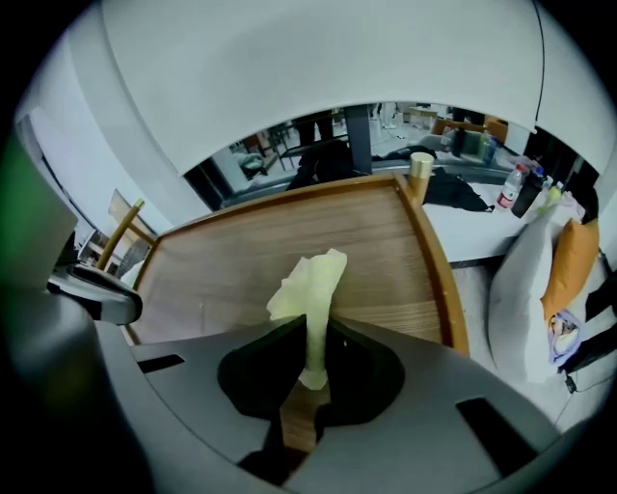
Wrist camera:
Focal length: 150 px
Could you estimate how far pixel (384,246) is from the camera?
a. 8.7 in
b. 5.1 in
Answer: b
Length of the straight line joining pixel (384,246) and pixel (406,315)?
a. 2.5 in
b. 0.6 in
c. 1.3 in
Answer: a
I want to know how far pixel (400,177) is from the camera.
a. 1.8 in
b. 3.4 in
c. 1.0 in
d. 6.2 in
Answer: d
